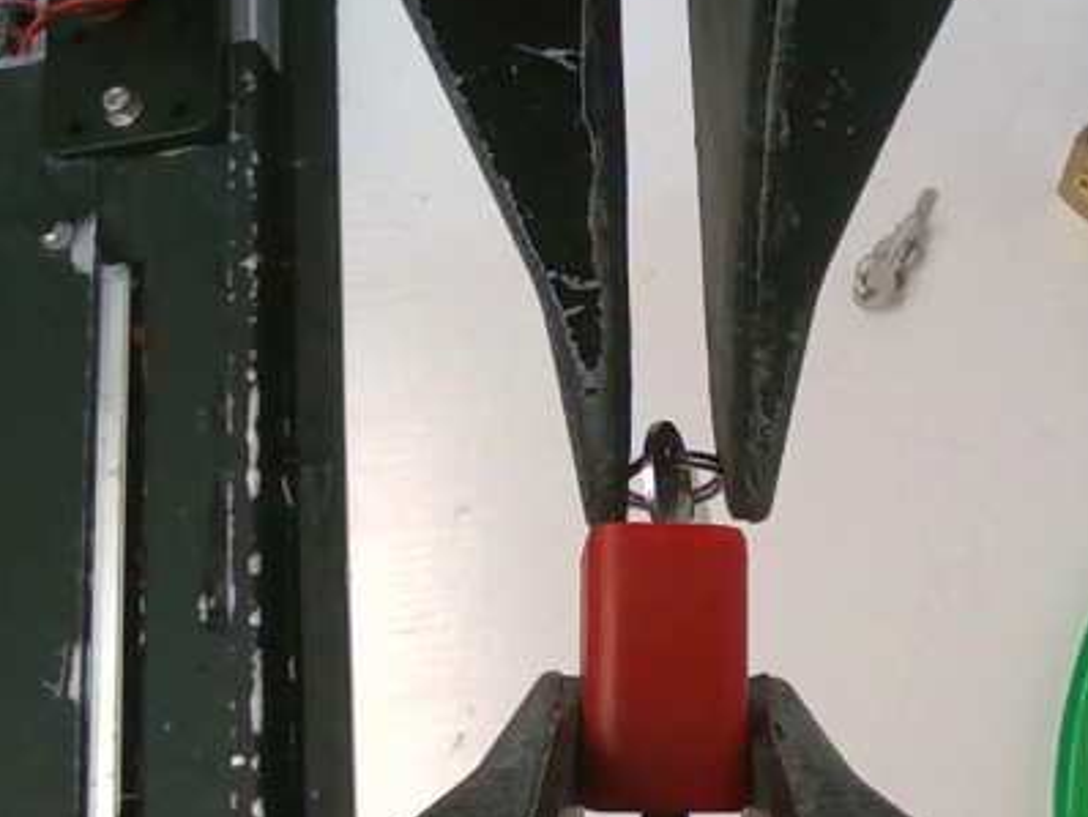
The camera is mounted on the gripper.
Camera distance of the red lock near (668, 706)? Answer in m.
0.12 m
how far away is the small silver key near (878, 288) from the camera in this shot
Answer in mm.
389 mm
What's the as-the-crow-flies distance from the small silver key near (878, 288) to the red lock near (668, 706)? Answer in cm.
30 cm
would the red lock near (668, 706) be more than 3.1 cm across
No
